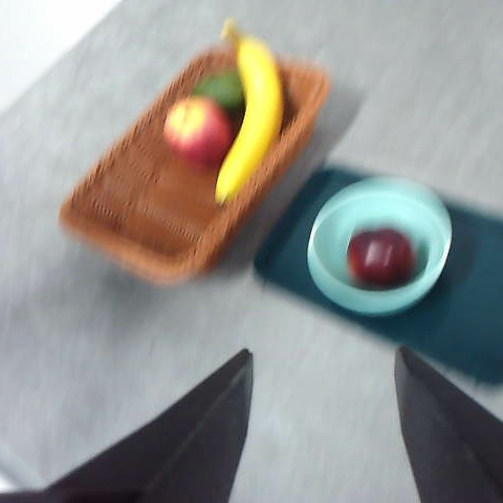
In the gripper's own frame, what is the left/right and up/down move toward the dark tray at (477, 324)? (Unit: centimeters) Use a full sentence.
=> To center the dark tray at (477, 324) on the tool axis, the gripper moves 13.3 centimeters to the right and 13.4 centimeters down.
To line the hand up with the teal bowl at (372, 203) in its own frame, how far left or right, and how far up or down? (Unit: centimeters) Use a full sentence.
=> The alignment correction needed for the teal bowl at (372, 203) in the gripper's own frame is 4.7 centimeters to the right and 4.7 centimeters down.
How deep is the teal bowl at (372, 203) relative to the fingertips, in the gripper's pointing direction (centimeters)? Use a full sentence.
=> The axial distance from the jaws to the teal bowl at (372, 203) is 32.2 centimeters.
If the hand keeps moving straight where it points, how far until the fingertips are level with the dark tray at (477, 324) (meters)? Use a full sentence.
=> Only counting the approach direction, the dark tray at (477, 324) is forward of the fingertip plane by 0.251 meters.
